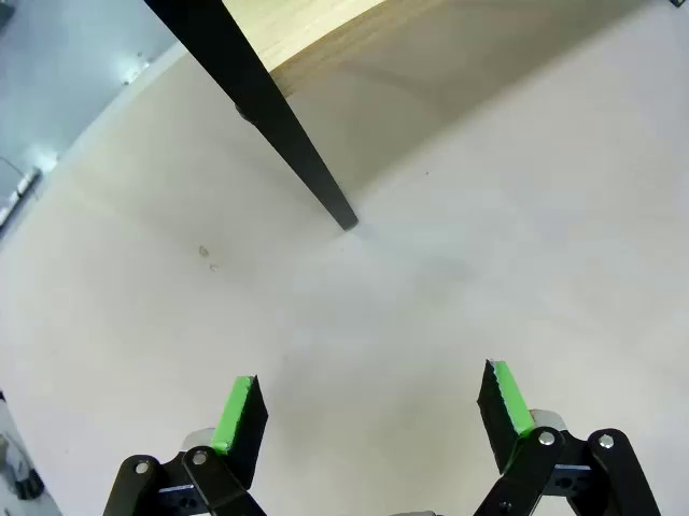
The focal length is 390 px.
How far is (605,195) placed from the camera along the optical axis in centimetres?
22.0

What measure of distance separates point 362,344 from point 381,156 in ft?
0.40

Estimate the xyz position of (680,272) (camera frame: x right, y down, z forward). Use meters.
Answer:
(0.239, 0.006, 0.205)

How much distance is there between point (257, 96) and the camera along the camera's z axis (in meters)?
0.09

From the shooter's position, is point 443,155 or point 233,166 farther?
point 233,166

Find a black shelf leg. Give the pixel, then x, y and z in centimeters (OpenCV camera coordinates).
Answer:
(283, 125), at (-1.9, -4.2, 11.3)

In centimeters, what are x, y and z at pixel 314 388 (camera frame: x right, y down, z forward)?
(-2.0, 7.9, 23.8)

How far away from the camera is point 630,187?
21.7 centimetres

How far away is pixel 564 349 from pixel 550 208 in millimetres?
91

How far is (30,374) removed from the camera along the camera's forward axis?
0.28 meters

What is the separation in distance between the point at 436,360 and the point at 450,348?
1.1cm

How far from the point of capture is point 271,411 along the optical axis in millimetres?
241

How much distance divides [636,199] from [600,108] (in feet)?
0.23

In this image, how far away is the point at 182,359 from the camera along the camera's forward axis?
25.4cm

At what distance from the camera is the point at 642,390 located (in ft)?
0.66

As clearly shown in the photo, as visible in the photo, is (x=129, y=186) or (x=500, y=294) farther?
(x=129, y=186)

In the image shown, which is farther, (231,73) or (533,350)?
(533,350)

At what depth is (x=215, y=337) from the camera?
25.2 cm
